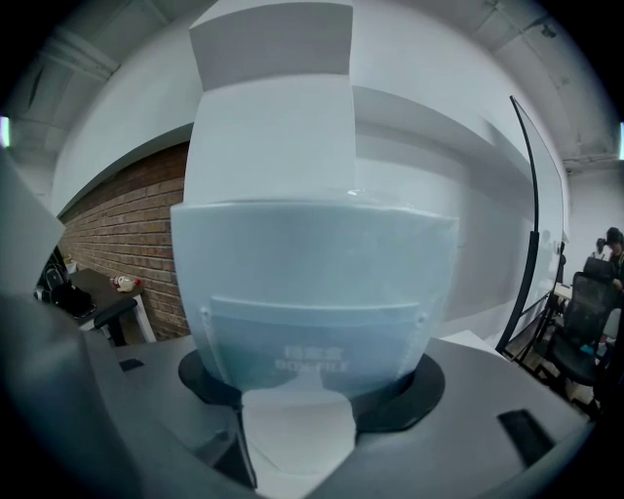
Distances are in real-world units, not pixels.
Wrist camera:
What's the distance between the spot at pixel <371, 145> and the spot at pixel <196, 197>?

55.8 centimeters.

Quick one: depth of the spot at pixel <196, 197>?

29.0 centimeters.

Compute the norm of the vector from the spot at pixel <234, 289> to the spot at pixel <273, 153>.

31.9 centimeters.

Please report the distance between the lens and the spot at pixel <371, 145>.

42.6 centimeters.

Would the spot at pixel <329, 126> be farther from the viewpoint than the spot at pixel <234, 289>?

Yep.

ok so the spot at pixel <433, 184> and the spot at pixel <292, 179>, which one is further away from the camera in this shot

The spot at pixel <433, 184>.

